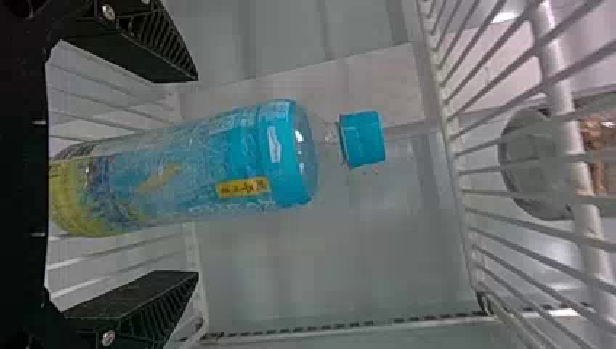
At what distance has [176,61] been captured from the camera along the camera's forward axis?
15.6 cm

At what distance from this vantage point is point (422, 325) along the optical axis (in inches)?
11.19

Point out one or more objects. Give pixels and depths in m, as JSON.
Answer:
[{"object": "upright blue bottle", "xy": [240, 165], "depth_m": 0.160}]

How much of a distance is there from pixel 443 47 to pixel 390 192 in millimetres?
151

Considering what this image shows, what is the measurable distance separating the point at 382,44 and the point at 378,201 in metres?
0.172

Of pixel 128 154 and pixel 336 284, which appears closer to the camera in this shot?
pixel 128 154

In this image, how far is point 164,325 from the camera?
13.6 cm

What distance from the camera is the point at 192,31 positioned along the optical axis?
0.380 metres

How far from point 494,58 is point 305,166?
0.254m

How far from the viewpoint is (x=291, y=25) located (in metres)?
0.364

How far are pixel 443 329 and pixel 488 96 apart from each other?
222 millimetres

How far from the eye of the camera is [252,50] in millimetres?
370

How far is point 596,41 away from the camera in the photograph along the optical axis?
29.4 cm

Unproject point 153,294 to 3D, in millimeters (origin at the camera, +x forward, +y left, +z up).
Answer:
(134, 68, -52)

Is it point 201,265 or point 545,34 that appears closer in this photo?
point 545,34

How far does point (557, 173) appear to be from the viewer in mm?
147

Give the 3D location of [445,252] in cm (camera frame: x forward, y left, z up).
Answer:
(31.9, -13.4, -8.0)

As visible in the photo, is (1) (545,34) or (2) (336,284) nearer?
(1) (545,34)
